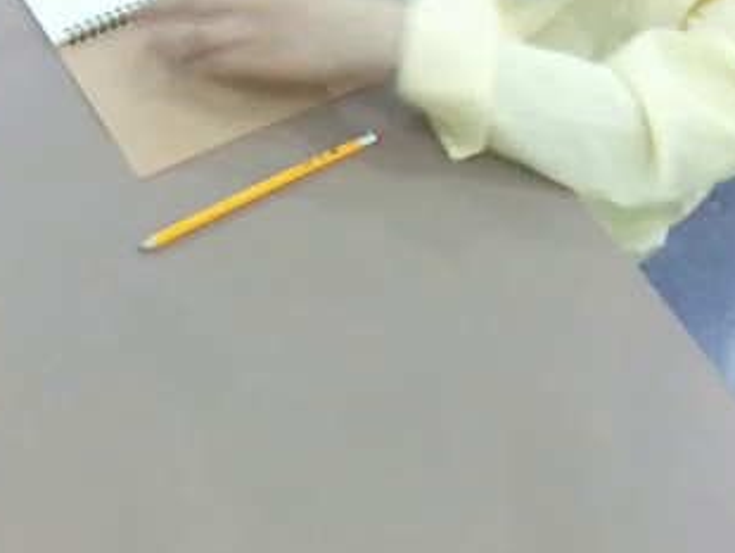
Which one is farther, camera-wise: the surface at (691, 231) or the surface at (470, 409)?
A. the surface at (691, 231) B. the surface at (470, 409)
A. the surface at (691, 231)
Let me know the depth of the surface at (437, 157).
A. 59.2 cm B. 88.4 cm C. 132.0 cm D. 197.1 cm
A. 59.2 cm
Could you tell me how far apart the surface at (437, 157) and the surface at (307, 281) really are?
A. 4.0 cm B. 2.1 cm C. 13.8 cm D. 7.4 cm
C. 13.8 cm
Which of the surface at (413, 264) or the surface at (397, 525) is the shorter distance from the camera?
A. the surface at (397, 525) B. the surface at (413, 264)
A. the surface at (397, 525)
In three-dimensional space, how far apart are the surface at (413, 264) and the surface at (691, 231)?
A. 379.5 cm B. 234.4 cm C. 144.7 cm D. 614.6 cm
C. 144.7 cm
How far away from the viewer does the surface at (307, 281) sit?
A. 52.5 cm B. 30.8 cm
A. 52.5 cm
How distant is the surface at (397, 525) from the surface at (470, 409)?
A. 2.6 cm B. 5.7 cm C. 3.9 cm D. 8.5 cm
D. 8.5 cm
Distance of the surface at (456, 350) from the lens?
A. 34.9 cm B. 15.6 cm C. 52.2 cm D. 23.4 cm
C. 52.2 cm
